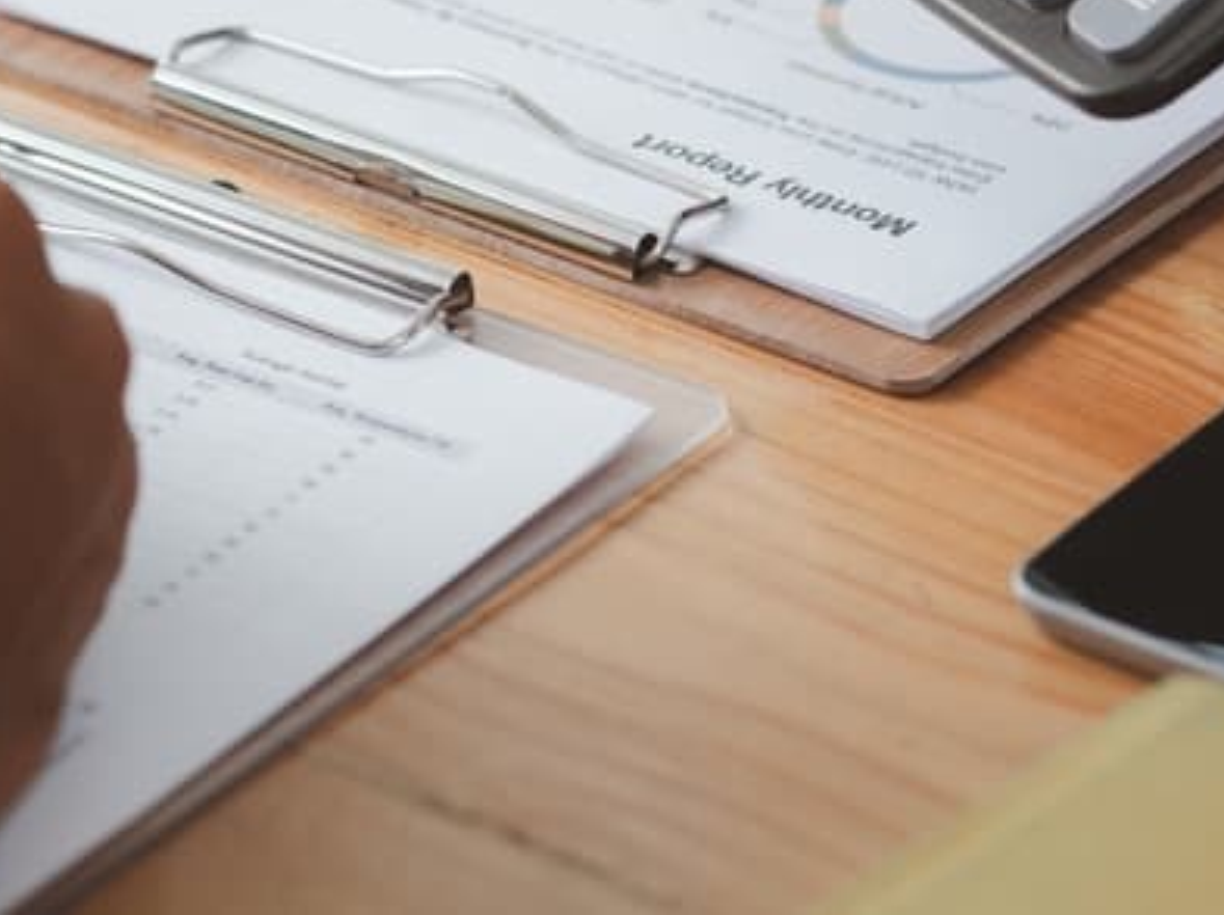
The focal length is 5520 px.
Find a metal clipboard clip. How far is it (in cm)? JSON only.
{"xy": [440, 169], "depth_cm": 96.9}
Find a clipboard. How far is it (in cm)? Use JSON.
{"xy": [546, 129], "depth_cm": 98.3}
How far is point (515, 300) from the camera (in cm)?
95.0
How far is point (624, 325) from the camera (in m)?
0.944
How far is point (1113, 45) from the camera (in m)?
0.910
